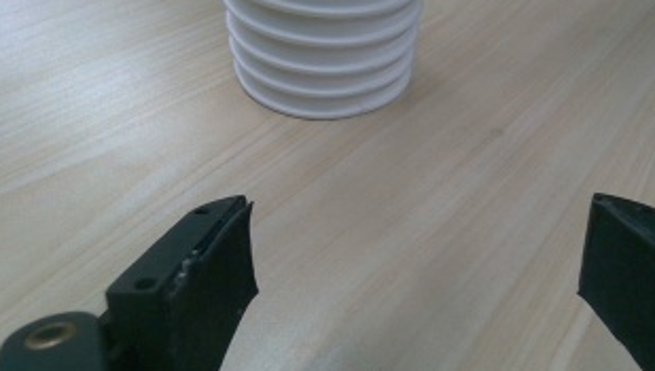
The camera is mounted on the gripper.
- what depth is the spot at [92, 136] at
Use millimeters. Digits only.
= 197
- What's the camera's distance to the spot at [484, 9] (millimeters)? Digits only.
= 283
- Can you tell how far the spot at [571, 316] is from the camera (millimeters)? Digits only.
= 145
- Which is further off, the spot at [564, 168] or the spot at [96, 302]?
= spot at [564, 168]
- How far does the spot at [96, 302] sit from the spot at [484, 9] (millimeters)? Digits only.
= 262
- Is the spot at [138, 126] less than 90 mm away from where the picture was taken? Yes or no?
= no
- At what distance from the camera does the spot at [408, 297] appear (millimeters)? Digits only.
= 149
